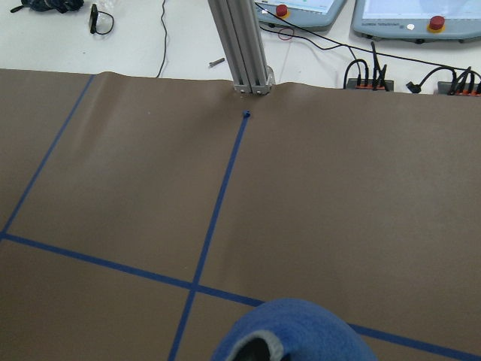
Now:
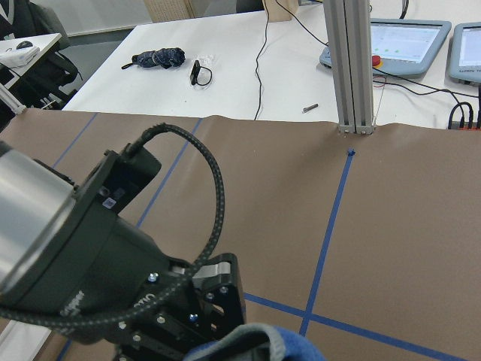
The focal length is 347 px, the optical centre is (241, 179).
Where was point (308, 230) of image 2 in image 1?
[199, 199]
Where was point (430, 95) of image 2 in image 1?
[333, 50]
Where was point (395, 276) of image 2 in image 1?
[278, 242]
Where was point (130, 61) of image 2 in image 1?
[20, 3]
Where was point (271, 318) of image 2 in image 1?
[158, 292]
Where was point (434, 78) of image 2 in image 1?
[340, 31]
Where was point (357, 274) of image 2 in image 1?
[243, 241]
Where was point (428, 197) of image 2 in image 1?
[315, 160]
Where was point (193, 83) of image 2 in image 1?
[92, 31]
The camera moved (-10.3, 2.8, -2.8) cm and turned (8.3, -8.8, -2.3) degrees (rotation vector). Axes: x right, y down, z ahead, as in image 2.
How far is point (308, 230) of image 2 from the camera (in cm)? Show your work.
Match in image 1: (199, 199)
Lens distortion: small
Corrected for the turn = (199, 199) rotated by (-8.3, 8.8, 2.3) degrees = (250, 249)
Disparity in x = 250 − 308 = -58 px
Pixels from centre = 250 − 241 = 9 px
Depth = (focal length × move right − pixels from centre × move ahead) ÷ disparity = (347 × (-10.3) − 9 × (-2.8)) ÷ (-58) = (-3574.1 − (-25.2)) ÷ (-58) = -3548.9 ÷ (-58) = 61.2 cm
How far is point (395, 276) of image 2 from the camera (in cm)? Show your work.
Match in image 1: (278, 242)
Lens distortion: small
Corrected for the turn = (278, 242) rotated by (-8.3, 8.8, 2.3) degrees = (332, 301)
Disparity in x = 332 − 395 = -63 px
Pixels from centre = 332 − 241 = 91 px
Depth = (focal length × move right − pixels from centre × move ahead) ÷ disparity = (347 × (-10.3) − 91 × (-2.8)) ÷ (-63) = (-3574.1 − (-254.8)) ÷ (-63) = -3319.3 ÷ (-63) = 52.7 cm
